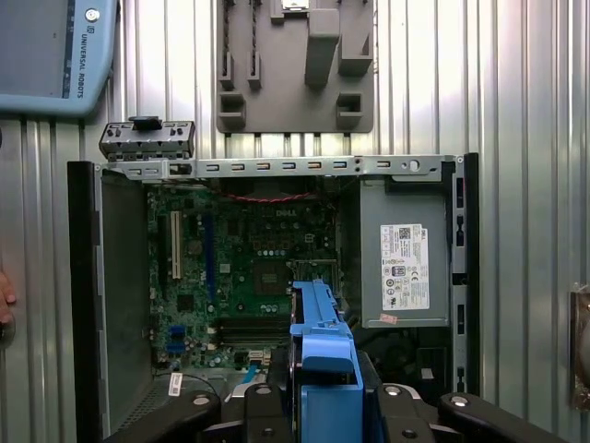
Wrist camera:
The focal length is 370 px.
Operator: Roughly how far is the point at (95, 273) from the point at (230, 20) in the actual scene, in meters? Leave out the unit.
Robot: 0.357
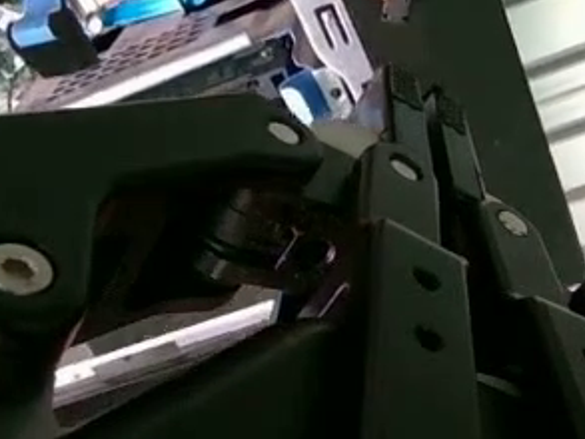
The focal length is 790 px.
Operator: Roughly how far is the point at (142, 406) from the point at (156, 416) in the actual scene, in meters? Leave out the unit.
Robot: 0.002
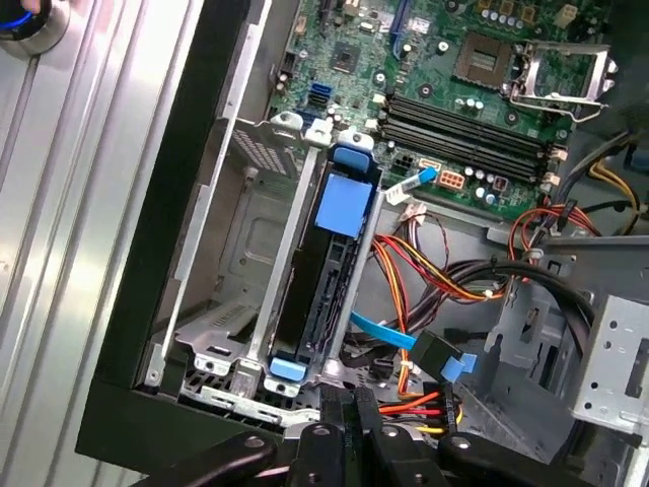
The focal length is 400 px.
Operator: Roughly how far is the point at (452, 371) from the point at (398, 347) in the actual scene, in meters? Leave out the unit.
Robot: 0.140
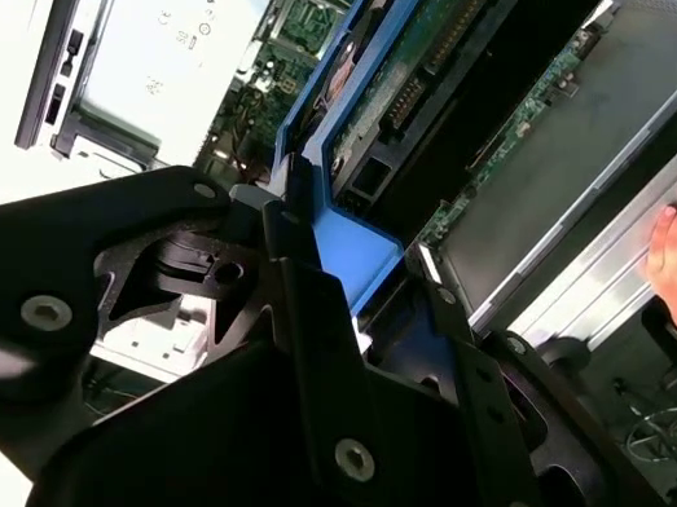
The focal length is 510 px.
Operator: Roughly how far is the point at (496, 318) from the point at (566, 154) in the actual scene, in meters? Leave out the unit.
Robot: 0.137
